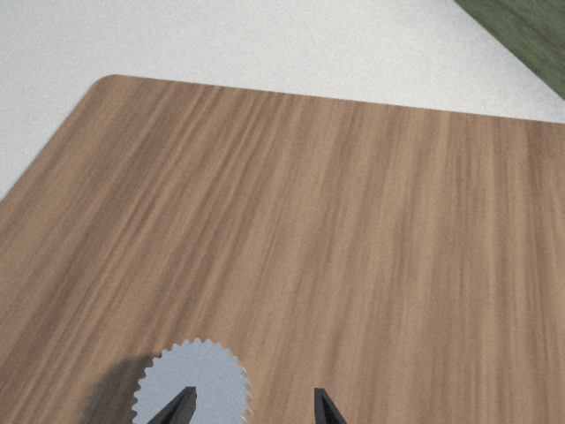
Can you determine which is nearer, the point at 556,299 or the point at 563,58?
the point at 556,299

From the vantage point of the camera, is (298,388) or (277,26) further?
(277,26)

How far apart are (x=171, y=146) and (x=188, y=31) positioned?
0.136 metres

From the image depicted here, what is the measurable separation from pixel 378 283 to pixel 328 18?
24.2 cm

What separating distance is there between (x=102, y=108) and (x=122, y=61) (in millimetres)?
57

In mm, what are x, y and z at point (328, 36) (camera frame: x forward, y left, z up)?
(324, -37, 141)

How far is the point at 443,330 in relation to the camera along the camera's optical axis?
0.186 metres

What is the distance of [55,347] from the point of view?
197mm

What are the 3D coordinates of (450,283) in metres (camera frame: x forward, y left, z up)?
(0.198, -0.083, -0.035)

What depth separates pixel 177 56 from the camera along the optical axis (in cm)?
32.6

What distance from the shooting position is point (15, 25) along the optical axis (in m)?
0.377

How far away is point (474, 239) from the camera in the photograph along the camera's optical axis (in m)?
0.210

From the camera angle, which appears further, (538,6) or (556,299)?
(538,6)

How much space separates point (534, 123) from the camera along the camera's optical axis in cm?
25.2

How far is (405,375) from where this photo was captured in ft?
0.578

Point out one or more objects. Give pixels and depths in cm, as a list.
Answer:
- gear (201,373): 17.1 cm

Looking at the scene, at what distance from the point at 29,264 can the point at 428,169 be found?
0.235m

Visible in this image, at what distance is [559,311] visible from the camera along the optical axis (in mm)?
186
